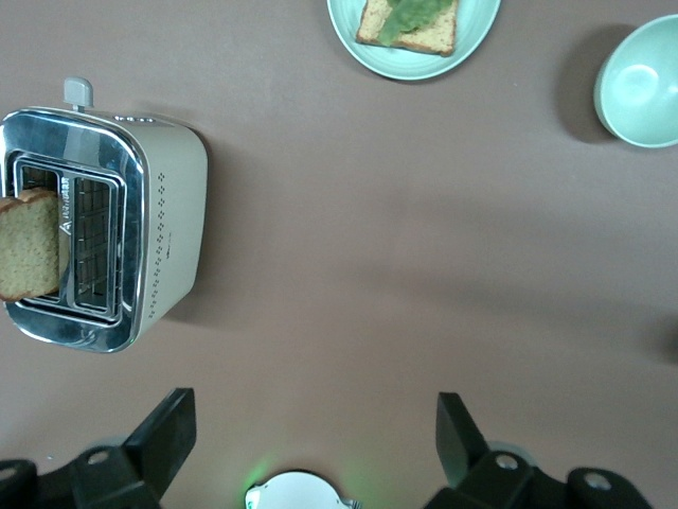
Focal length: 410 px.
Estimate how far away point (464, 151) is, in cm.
53.3
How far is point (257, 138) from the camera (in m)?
0.544
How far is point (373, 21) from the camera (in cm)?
47.4
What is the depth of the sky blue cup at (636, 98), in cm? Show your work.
True size ≈ 12.3 cm
Opposite edges: (636, 30), (636, 144)
Size in the image = 144 - 30 = 114 px
Distance from the camera = focal length * true size / size in the image = 410 * 12.3 / 114 = 44.2 cm
